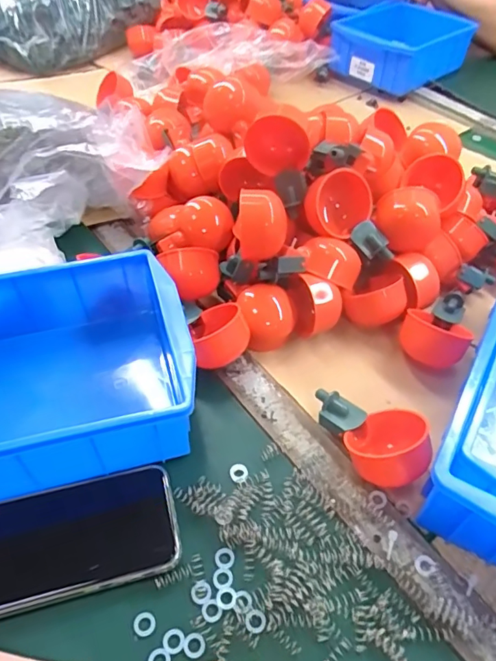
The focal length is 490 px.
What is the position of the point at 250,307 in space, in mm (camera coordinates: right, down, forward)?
(2, -22, 469)

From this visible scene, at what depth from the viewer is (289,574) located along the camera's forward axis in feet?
1.057

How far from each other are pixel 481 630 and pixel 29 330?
432 millimetres

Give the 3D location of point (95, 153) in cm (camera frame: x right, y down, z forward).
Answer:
(-13.5, -15.8, 44.1)

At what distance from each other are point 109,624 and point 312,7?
949 mm

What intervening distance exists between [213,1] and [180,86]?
12.17 inches

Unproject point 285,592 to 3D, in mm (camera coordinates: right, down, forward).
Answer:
(25, 173, 315)

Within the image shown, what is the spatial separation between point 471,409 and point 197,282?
26.5 centimetres

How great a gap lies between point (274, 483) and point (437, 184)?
1.161 feet

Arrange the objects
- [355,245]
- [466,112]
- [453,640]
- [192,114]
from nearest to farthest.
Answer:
[453,640] → [355,245] → [192,114] → [466,112]

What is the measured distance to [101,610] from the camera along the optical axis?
0.314m

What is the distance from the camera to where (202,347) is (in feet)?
1.339

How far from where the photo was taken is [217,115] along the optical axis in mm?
547

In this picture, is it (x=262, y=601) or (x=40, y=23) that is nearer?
(x=262, y=601)

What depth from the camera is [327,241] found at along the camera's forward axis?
0.468 metres

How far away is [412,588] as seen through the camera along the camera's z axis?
0.317 meters

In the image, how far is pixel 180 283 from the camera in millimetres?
463

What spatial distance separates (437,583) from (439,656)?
0.148 ft

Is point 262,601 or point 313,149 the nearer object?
point 262,601

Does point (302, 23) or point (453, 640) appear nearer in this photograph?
point (453, 640)

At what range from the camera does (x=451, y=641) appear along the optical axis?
0.302 m

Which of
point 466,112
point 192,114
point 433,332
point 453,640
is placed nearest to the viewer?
point 453,640

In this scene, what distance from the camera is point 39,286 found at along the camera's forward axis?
0.422m
